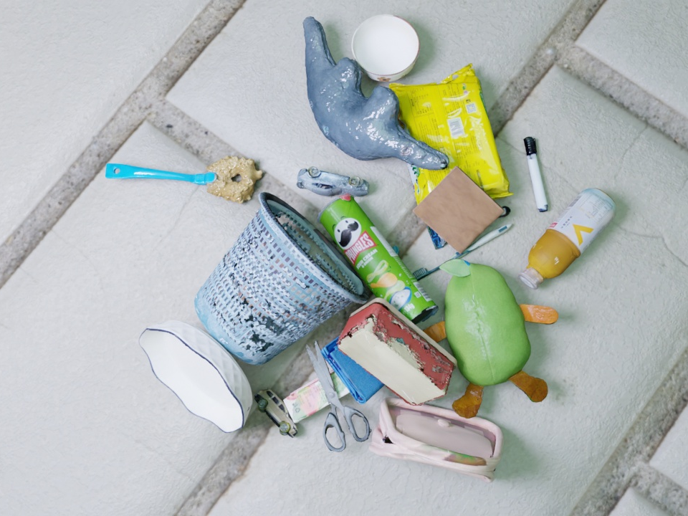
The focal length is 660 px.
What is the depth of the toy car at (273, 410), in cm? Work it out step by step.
Opposite edges: (258, 391), (296, 434)
True span ≈ 9.0 cm
Span in the image = √((296 - 258)² + (434 - 391)²) = 57 px
Depth = focal length · true span / span in the image = 660 · 9.0 / 57 = 104.2 cm
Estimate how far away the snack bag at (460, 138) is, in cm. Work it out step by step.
Opposite edges: (466, 65), (500, 198)
True span ≈ 22.8 cm
Span in the image = √((500 - 466)² + (198 - 65)²) = 137 px
Depth = focal length · true span / span in the image = 660 · 22.8 / 137 = 109.8 cm
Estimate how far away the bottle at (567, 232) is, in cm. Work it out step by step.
Opposite edges: (606, 194), (525, 284)
True span ≈ 19.6 cm
Span in the image = √((606 - 525)² + (284 - 194)²) = 121 px
Depth = focal length · true span / span in the image = 660 · 19.6 / 121 = 106.9 cm
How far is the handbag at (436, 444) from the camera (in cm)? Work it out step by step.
Opposite edges: (377, 424), (501, 452)
True span ≈ 18.1 cm
Span in the image = √((501 - 377)² + (452 - 424)²) = 127 px
Depth = focal length · true span / span in the image = 660 · 18.1 / 127 = 94.1 cm
